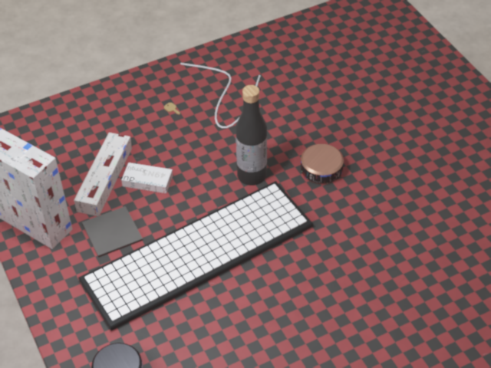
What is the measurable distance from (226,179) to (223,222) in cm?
12.6

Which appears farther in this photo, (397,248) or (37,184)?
(397,248)

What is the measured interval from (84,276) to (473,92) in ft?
3.06

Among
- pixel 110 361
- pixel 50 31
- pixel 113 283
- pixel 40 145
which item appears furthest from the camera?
pixel 50 31

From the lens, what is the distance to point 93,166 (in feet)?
6.20

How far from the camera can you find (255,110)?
5.792 feet

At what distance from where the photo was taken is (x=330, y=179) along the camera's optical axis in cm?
188.8

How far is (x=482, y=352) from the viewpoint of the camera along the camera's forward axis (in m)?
1.64

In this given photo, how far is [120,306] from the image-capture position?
1694mm

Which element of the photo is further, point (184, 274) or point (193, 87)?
point (193, 87)

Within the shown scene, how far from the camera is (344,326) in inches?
66.17

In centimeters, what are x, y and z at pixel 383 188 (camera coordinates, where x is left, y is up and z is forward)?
(-27.4, -1.0, 189.0)

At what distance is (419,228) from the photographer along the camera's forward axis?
1824 millimetres

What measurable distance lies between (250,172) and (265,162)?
3.6cm

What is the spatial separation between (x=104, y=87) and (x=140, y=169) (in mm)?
282

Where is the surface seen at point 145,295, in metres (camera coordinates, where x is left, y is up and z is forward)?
(0.180, -0.201, 1.712)

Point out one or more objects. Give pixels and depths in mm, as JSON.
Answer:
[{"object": "tile", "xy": [112, 231], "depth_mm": 1819}]

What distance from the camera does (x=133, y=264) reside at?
5.758 ft
